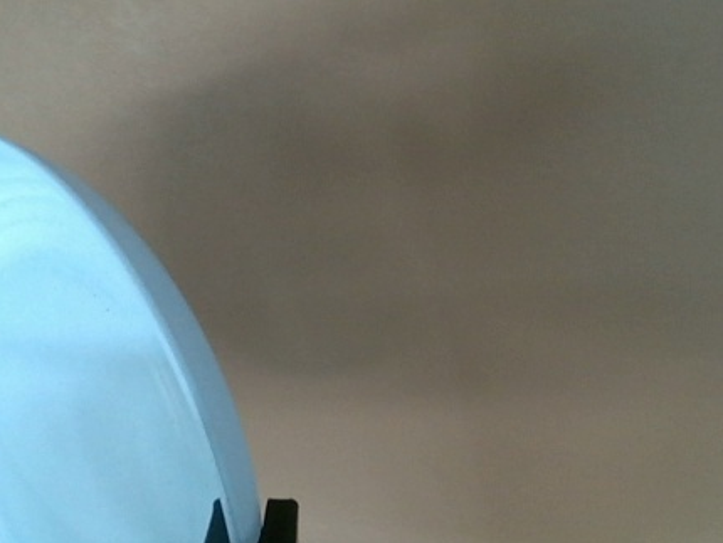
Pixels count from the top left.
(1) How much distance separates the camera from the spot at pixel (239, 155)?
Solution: Somewhere near 0.395 metres.
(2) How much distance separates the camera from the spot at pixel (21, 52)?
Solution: Somewhere near 0.408 metres.
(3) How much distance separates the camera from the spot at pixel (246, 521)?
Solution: Somewhere near 0.132 metres.
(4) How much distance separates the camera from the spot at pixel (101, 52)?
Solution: Somewhere near 0.391 metres.
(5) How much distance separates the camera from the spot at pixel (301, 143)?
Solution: Somewhere near 0.381 metres.
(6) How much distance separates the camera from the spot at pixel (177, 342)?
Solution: Somewhere near 0.135 metres.
